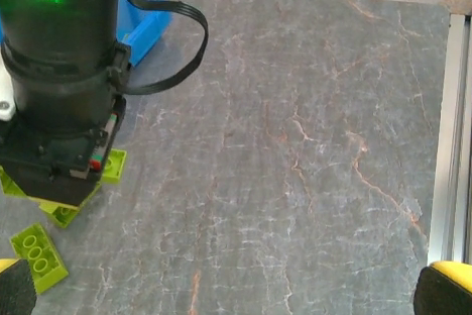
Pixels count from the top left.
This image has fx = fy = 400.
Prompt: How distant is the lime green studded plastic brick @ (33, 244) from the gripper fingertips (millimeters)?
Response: approx. 357mm

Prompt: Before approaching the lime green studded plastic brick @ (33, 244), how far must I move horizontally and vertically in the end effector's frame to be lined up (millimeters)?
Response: left 188mm, down 197mm

